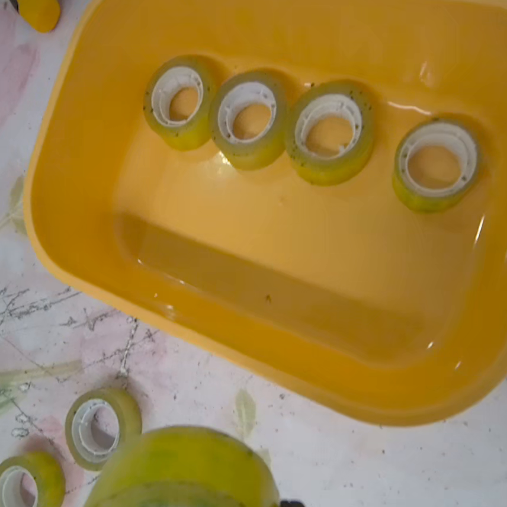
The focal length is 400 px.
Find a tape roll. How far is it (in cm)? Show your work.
Position in the image: (109, 402)
Edge pixels: (70, 450), (131, 397)
Apparent size = √((131 − 70)² + (450 − 397)²) = 81 px
Physical size ≈ 5.0 cm
Distance from the camera = focal length × physical size / apparent size = 400 × 5.0 / 81 = 24.7 cm
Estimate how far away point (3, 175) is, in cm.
31.3
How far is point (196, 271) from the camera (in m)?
0.250
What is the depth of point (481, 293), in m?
0.196
